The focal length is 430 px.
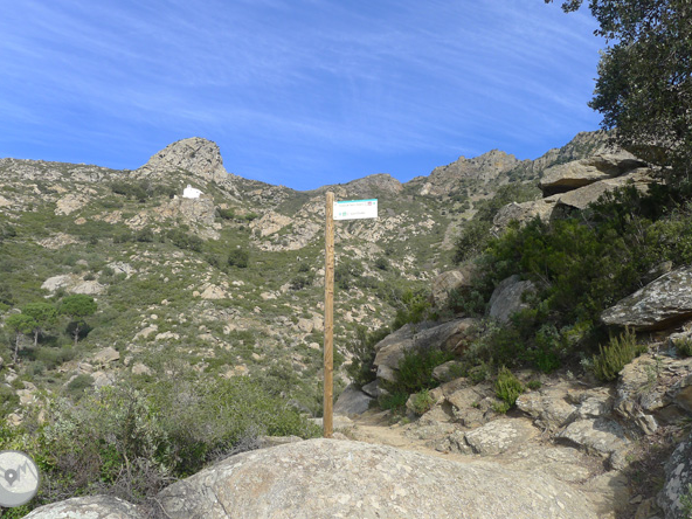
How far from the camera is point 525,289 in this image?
10747 mm

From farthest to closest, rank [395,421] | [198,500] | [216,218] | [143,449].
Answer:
[216,218] → [395,421] → [143,449] → [198,500]

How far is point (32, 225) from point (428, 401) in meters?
46.3

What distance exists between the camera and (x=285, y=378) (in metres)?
23.8

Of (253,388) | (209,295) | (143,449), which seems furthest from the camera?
(209,295)

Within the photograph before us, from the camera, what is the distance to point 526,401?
8097mm

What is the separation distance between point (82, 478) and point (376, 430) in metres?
6.71

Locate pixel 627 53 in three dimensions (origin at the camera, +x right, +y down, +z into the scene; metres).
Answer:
(7.03, -5.16, 10.65)

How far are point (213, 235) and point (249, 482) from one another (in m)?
49.0

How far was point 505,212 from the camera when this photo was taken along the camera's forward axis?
1728 centimetres

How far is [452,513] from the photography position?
171 inches

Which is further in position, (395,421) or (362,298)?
(362,298)

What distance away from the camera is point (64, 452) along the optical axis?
5115mm

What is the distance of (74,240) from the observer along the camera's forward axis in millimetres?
41627

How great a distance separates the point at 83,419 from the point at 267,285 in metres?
34.2

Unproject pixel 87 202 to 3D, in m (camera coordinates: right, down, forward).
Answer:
(-29.56, -6.48, 50.40)

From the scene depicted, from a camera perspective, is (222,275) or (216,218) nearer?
(222,275)

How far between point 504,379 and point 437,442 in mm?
1856

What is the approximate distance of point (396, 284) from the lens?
127 ft

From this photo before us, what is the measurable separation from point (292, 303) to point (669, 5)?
1198 inches

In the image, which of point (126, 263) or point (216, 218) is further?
point (216, 218)

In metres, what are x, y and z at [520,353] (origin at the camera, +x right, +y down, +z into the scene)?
(3.82, 2.05, 9.37)

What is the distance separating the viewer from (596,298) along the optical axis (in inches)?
343
